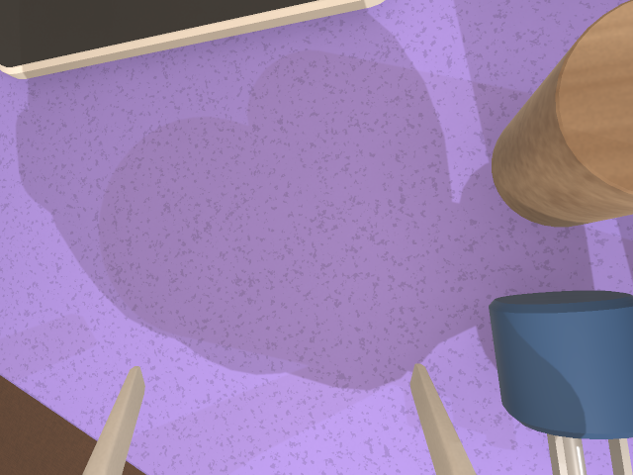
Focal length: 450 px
1. Camera-to-cylinder at <607, 123> range?
A. 824 mm
B. 82 mm
C. 177 mm
D. 382 mm
B
2. point <519, 68> or the charger at <577, 371> nearer to camera
A. the charger at <577, 371>
B. point <519, 68>
A
3. What distance separates point <316, 171> from the camera?
A. 147 mm
B. 73 mm
A
4. Tell me the distance between the camera and point <73, 61>.
A. 108 mm
B. 158 mm
C. 74 mm
B
